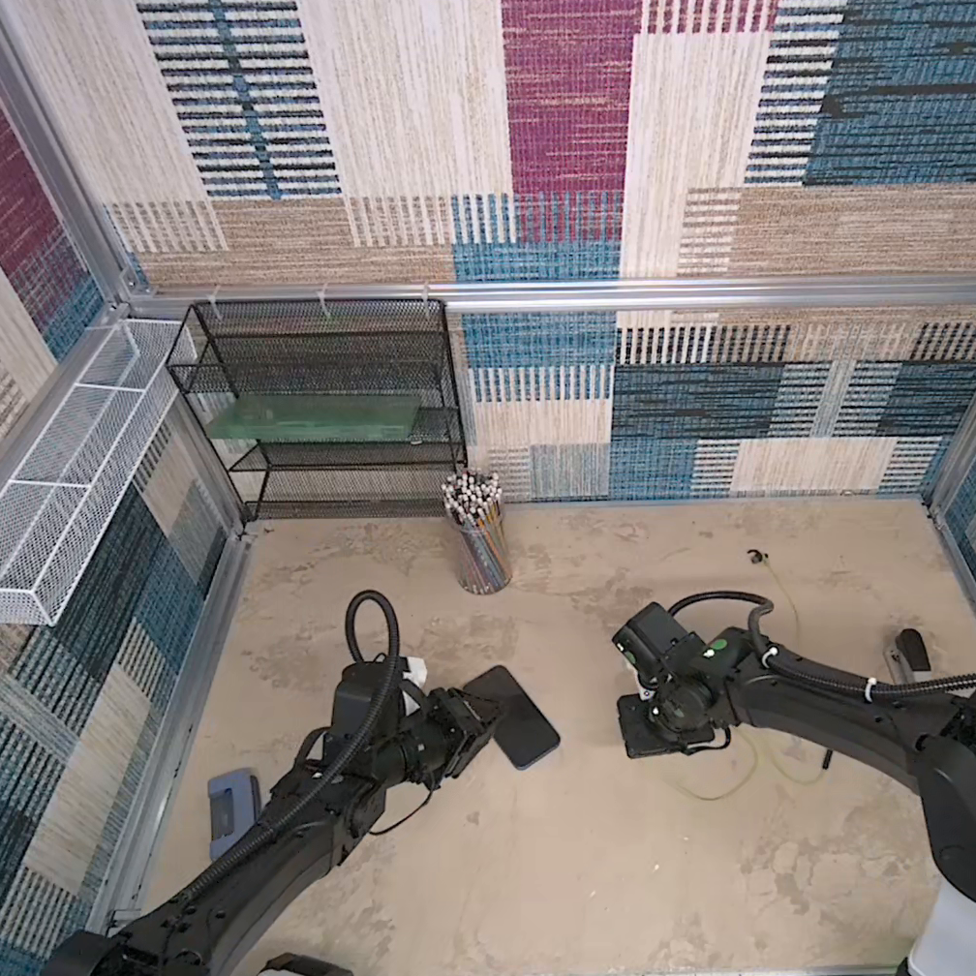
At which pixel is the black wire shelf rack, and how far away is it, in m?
(314, 407), 1.089 m
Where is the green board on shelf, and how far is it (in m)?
(263, 418), 0.996 m
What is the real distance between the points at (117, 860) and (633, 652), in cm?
71.6
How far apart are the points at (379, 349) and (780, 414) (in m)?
0.62
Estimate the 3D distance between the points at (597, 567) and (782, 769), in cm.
40.7
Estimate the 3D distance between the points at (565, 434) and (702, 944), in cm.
74.3
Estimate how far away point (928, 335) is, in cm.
104.2
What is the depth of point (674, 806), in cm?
90.3
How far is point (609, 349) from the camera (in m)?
1.06
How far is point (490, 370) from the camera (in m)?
1.08
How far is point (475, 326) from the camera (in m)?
1.02
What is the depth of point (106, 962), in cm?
43.6
